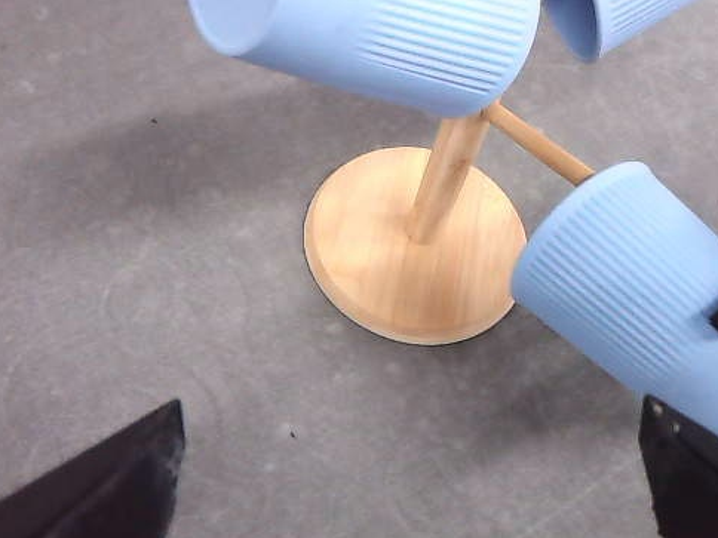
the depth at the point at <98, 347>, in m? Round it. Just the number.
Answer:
0.40
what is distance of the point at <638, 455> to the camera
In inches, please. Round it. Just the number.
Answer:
16
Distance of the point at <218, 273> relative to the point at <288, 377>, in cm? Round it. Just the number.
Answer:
8
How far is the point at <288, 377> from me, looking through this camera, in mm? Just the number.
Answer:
400
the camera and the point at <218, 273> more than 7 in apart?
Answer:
yep
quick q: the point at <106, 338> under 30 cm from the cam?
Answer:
nope
